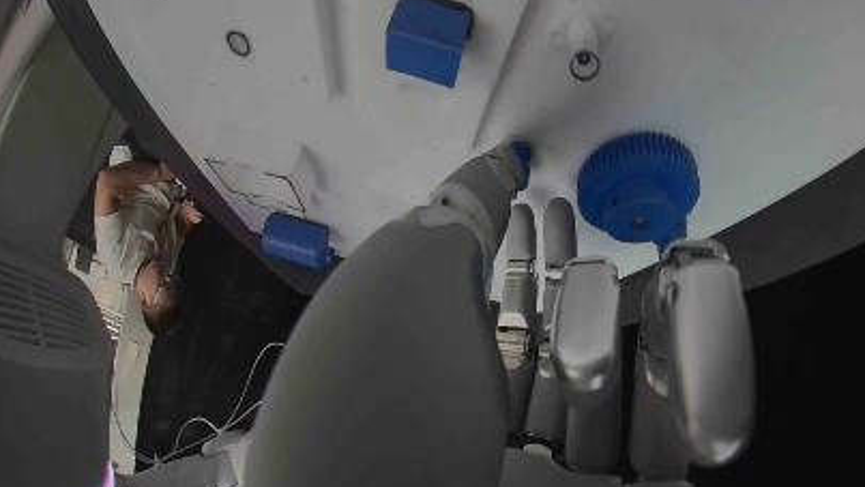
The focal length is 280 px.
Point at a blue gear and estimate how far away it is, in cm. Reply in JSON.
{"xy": [634, 185], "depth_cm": 10.1}
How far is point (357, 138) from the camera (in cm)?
13.6
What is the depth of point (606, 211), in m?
0.114
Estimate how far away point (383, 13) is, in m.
0.072
